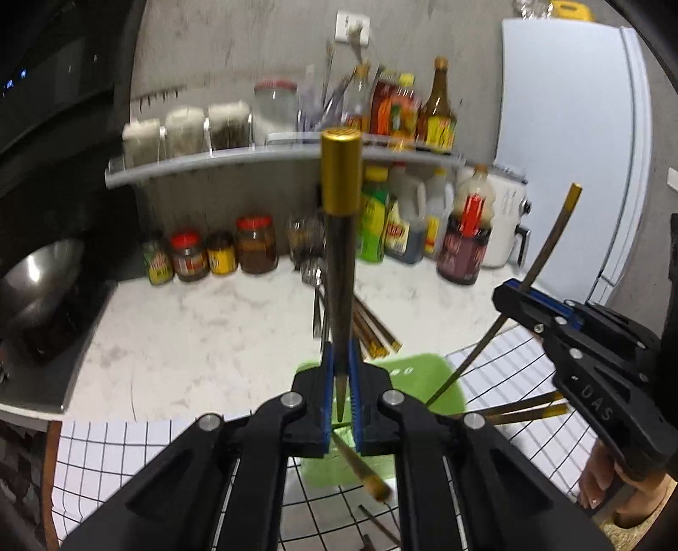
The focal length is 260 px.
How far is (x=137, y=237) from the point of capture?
0.49m

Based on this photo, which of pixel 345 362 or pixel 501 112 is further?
pixel 501 112

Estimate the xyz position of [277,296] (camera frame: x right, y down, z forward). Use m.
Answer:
(-0.125, 0.021, 0.530)

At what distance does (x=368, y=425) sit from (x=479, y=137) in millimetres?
918

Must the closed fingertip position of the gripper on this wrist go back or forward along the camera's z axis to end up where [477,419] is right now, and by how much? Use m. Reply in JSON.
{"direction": "back", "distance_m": 0.067}

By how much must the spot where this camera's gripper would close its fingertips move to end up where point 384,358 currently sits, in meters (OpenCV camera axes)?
(0.073, 0.081, 0.272)

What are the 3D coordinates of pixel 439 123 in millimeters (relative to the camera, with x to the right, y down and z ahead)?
(235, -377, 489)

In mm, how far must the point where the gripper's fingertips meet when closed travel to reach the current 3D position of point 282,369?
273

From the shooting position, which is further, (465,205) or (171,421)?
(465,205)

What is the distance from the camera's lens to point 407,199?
2.007ft

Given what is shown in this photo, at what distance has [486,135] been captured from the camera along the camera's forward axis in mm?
667

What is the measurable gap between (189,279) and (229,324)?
0.641ft

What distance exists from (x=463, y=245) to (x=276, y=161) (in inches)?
18.47

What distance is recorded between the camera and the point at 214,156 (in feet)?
1.23

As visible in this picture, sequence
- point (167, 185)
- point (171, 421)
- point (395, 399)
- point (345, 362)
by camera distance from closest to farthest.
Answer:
point (395, 399) → point (345, 362) → point (171, 421) → point (167, 185)

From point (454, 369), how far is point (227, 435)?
0.40 m

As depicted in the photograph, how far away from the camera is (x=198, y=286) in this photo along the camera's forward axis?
21.26 inches

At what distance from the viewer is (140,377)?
31.4cm

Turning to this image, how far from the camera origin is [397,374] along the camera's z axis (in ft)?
0.81

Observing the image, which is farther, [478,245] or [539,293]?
[478,245]

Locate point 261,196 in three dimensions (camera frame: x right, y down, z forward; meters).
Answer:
(-0.180, -0.209, 0.568)

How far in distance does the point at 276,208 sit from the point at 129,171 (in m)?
0.36

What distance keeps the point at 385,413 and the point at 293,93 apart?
53.5cm

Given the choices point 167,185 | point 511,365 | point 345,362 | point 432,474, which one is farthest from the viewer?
point 167,185

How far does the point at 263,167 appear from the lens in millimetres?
533

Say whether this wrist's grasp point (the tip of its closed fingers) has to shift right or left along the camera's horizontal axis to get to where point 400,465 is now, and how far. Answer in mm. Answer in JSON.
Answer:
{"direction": "right", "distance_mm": 17}

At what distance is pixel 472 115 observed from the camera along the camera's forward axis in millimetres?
616
